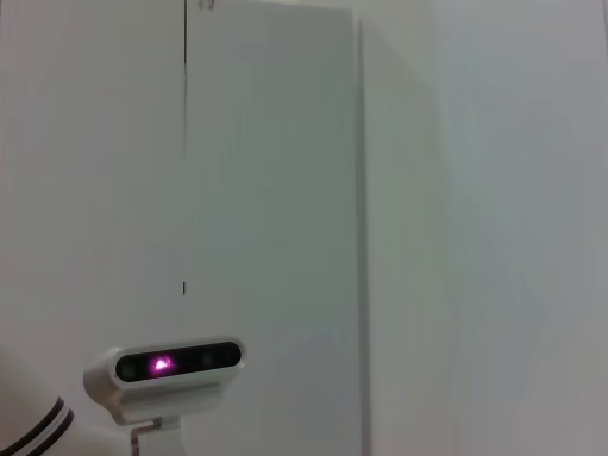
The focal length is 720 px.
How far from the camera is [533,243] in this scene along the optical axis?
2.743ft

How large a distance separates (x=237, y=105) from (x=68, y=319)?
1.686 ft

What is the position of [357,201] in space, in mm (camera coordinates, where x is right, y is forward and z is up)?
(105, 1410, 52)

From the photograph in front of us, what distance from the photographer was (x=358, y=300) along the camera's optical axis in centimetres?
138.1

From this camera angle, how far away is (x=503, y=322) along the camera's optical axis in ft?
2.941

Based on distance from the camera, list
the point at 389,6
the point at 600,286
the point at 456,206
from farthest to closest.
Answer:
the point at 389,6
the point at 456,206
the point at 600,286

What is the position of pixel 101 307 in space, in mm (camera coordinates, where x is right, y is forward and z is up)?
(-371, 1352, -147)

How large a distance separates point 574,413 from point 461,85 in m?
0.477

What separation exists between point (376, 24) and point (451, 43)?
0.331 meters

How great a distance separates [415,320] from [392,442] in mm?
236

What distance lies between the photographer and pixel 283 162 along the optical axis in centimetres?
142.0

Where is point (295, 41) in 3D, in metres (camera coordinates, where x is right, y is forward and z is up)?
(-0.016, 1.465, 0.378)

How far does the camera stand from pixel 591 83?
744mm

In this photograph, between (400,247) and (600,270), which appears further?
(400,247)

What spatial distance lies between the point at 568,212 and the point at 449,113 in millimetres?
318

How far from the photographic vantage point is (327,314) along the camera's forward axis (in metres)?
1.373

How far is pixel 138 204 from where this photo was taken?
1.389 metres

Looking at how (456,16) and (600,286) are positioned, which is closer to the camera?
(600,286)

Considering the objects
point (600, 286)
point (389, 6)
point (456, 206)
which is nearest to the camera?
point (600, 286)

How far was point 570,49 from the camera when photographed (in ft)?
2.558

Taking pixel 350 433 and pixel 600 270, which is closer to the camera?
pixel 600 270

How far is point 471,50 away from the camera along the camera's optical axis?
98.6cm

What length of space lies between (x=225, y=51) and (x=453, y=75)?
1.891 ft
